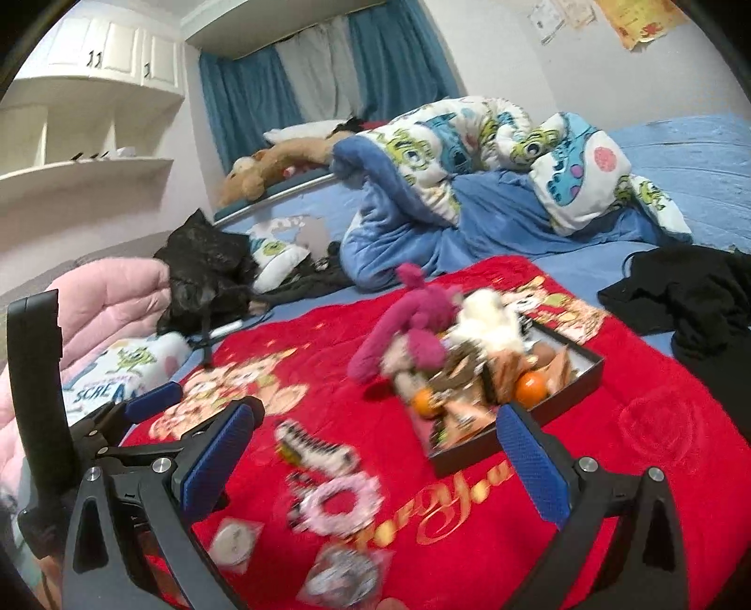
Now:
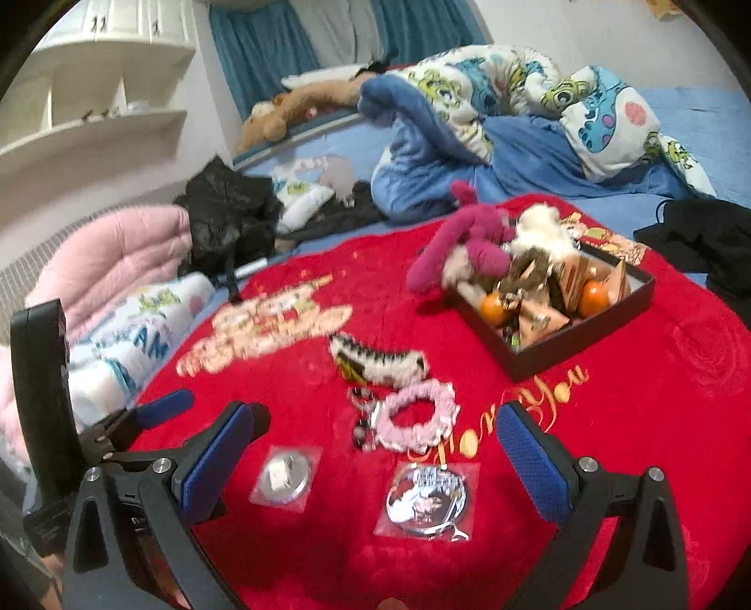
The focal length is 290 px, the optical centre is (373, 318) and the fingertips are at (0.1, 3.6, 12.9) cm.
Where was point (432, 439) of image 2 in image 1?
[351, 527]
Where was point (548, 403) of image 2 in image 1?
[463, 503]
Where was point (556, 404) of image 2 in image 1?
[471, 503]
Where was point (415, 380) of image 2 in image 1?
[342, 473]
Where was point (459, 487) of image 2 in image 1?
[371, 571]
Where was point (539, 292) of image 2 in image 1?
[468, 389]
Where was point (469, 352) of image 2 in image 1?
[400, 445]
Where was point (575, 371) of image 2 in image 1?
[499, 469]
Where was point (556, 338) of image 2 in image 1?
[476, 440]
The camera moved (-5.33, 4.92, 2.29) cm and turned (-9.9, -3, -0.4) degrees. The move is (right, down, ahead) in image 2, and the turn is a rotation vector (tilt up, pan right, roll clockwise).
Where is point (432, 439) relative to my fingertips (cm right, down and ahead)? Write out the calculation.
Same point in image 1: (351, 527)
Lens distortion: too large to triangulate
Depth by eye ≈ 20.3 cm
Right of the camera ≈ 4.4 cm
Down from the camera ≈ 9.2 cm
From the fingertips = (right, down, depth) − fingertips = (4.4, 9.2, 20.3) − (0.1, 3.6, 12.9) = (4.3, 5.6, 7.4) cm
Would closing now pinch that exact spot? no
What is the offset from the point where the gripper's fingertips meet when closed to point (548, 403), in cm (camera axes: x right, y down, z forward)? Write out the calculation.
Same point in image 1: (463, 503)
Lens distortion: too large to triangulate
Depth by eye ≈ 18.8 cm
Right of the camera ≈ 13.6 cm
Down from the camera ≈ 6.6 cm
From the fingertips = (right, down, depth) − fingertips = (13.6, 6.6, 18.8) − (0.1, 3.6, 12.9) = (13.5, 3.0, 5.9) cm
Would closing now pinch that exact spot? no
